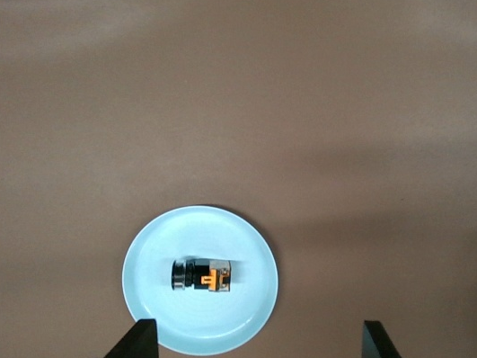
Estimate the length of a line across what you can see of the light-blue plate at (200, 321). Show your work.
Physical span: about 18.5 cm
Edge pixels: (146, 225), (255, 334)
Apparent span = sqrt((255 - 146)^2 + (334 - 225)^2) = 154 px
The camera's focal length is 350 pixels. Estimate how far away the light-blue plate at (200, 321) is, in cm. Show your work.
Distance = focal length * physical span / apparent span = 350 * 18.5 / 154 = 42.0 cm
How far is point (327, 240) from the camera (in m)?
0.43
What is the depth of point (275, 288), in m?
0.42
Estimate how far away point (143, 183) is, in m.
0.42
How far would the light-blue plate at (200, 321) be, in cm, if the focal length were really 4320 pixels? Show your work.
Distance = focal length * physical span / apparent span = 4320 * 18.5 / 154 = 519.0 cm
